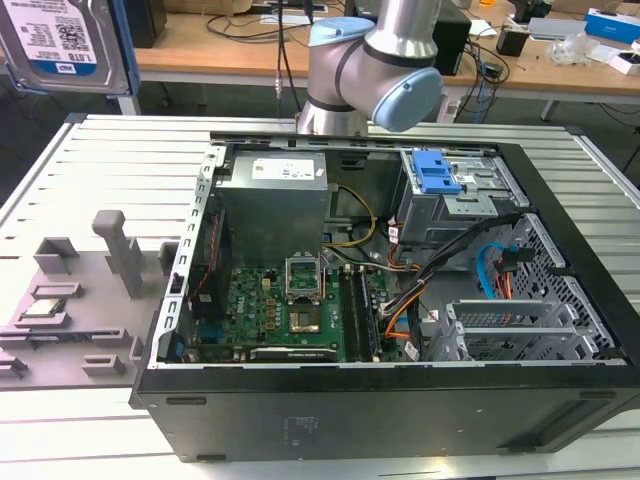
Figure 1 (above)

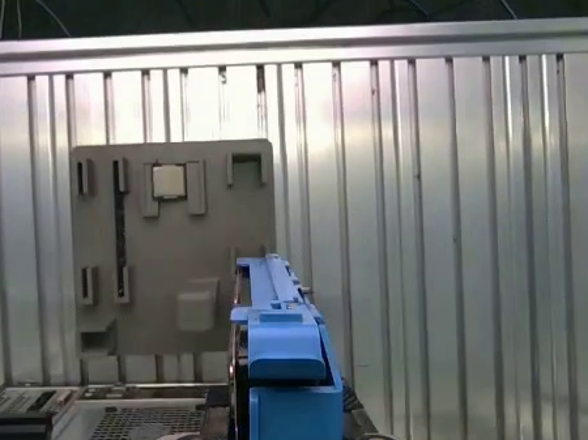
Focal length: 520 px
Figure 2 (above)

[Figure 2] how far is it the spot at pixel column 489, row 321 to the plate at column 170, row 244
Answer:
Roughly 34.8 centimetres.
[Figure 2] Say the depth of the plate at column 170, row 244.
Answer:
Close to 52.5 centimetres.
